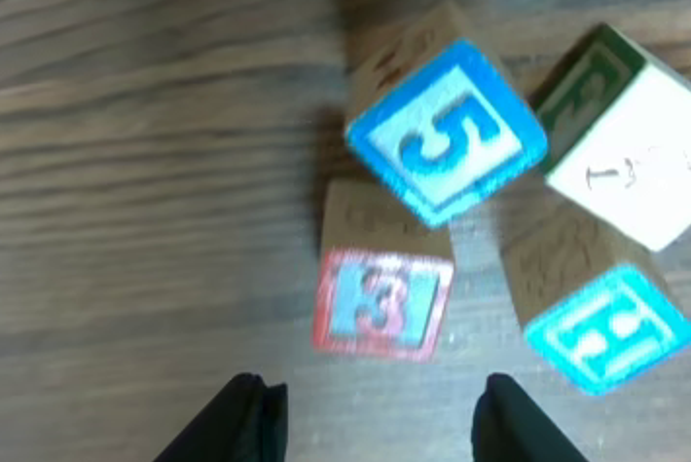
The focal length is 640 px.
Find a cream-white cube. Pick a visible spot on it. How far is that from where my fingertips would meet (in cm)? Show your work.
Where the fingertips would meet: at (352, 411), depth ≈ 9.5 cm
Cream-white cube: at (653, 153), depth ≈ 12.3 cm
Ahead = object depth − fingertip depth = 12.3 − 9.5 = 2.8 cm
Right of the fingertips ≈ 5.8 cm
Down from the fingertips ≈ -4.0 cm
Distance = √(ahead² + right² + down²) = √(2.8² + 5.8² + (-4.0)²) = 7.6 cm
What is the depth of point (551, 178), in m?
0.128
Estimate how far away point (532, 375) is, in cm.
19.6
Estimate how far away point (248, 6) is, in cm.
14.1
